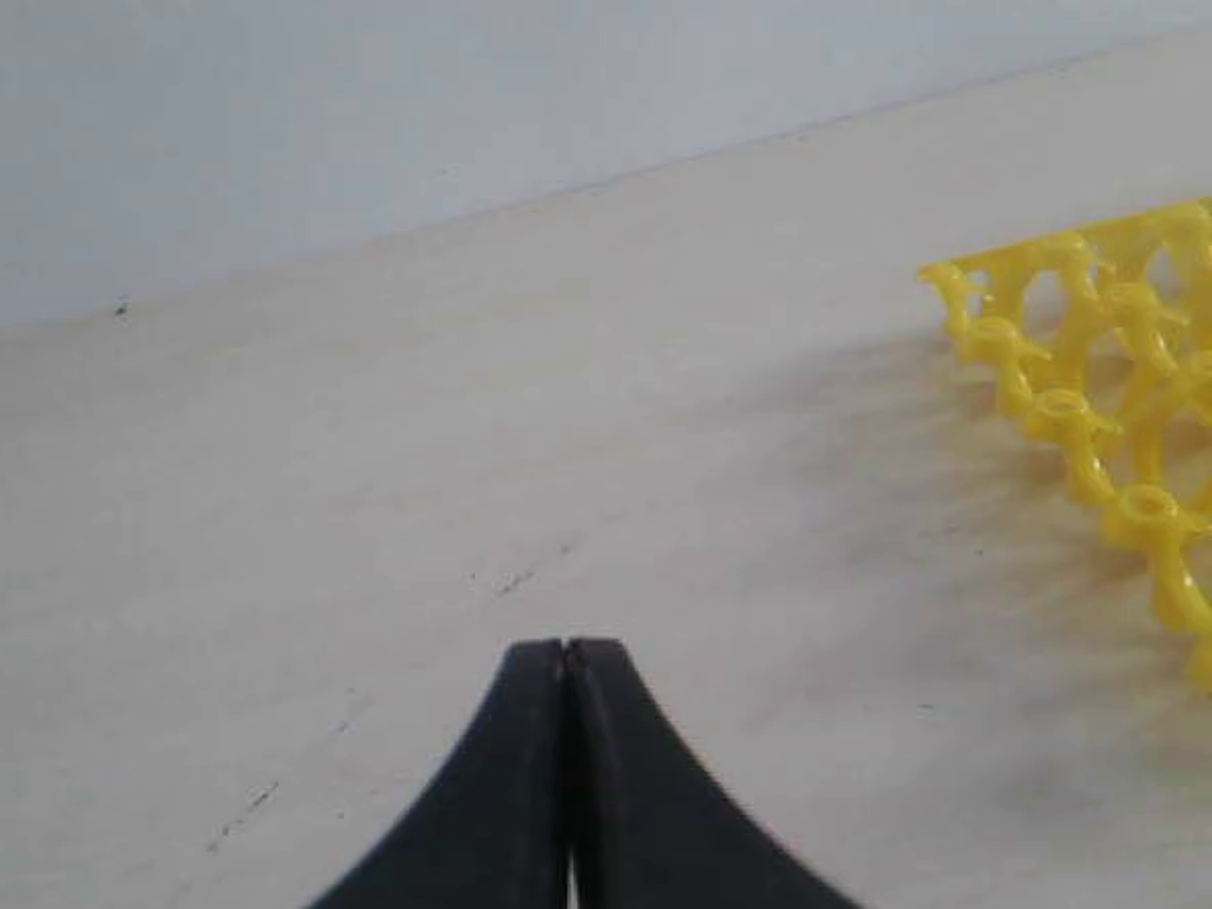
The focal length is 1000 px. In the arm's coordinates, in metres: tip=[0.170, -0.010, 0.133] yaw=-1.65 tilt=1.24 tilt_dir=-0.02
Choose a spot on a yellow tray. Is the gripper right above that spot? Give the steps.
Yellow tray: at (1110, 430)
Going straight down, the gripper lands: below the image
Gap right in the image ≈ 0.159 m
Gap up in the image ≈ 0.186 m
Image right, in the arm's axes = (cos(yaw), sin(yaw)) = (cos(-1.65), sin(-1.65)) = (-0.079, -0.997)
Image up, in the arm's axes = (-sin(yaw), cos(yaw)) = (0.997, -0.079)
Move = gap right × image right + gap up × image up = 0.159 × (-0.079, -0.997) + 0.186 × (0.997, -0.079) = (0.173, -0.173) m
Goal = tip + move = (0.170, -0.010) + (0.173, -0.173) = (0.343, -0.183) m
Length of the move = √(0.173² + (-0.173)²) = 0.245 m
Lined up (within 0.02 m)? 0.245 ≥ 0.02, so no
